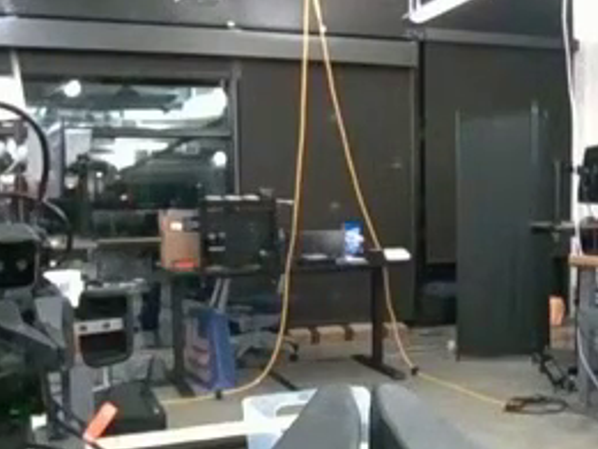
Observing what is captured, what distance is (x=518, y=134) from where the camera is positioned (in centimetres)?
509.5

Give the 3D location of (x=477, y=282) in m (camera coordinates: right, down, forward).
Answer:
(1.241, 0.404, 5.181)

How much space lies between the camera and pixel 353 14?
17.004 ft

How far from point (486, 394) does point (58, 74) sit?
127.07 inches

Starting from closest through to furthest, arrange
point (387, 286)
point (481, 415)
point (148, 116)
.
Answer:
point (481, 415), point (148, 116), point (387, 286)

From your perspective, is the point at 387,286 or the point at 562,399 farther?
the point at 387,286

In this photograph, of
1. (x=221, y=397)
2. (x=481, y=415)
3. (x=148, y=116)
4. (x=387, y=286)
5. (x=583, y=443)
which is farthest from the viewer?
(x=387, y=286)

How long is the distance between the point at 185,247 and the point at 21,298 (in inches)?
152.18

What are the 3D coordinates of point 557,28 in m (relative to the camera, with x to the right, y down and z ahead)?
(1.893, -1.416, 5.584)

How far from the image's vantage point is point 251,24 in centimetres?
498.5

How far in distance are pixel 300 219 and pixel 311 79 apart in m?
0.94

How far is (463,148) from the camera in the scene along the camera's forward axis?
5151 mm

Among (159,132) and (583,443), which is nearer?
(583,443)

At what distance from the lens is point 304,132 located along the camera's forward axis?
5.07 metres

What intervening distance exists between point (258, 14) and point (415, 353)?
8.877 feet

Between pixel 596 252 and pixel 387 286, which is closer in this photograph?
pixel 596 252

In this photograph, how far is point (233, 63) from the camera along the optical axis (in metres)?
4.94

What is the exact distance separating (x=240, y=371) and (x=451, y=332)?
1868 millimetres

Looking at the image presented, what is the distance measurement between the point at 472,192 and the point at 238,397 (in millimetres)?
2129

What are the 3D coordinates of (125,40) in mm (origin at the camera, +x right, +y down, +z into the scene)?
(-1072, -1129, 4762)

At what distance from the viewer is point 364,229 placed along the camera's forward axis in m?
5.04

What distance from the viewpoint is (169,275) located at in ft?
14.25

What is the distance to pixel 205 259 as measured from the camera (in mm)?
4356
